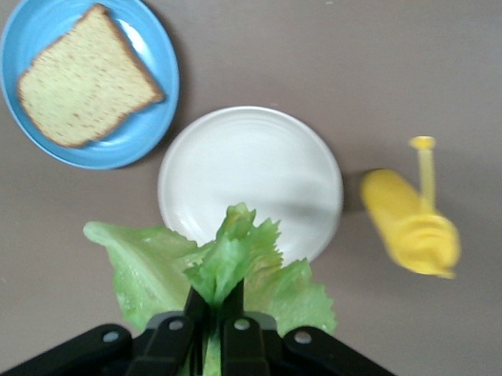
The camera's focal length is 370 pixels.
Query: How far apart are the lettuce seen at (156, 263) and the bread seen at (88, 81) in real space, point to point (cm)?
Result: roughly 30.2 cm
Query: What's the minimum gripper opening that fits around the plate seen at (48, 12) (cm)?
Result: Around 20.4 cm across.
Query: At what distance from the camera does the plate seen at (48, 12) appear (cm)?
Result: 39.5 cm, roughly.
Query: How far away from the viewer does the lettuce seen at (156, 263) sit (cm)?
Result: Around 15.5 cm.
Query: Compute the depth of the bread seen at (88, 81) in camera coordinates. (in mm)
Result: Close to 394 mm.
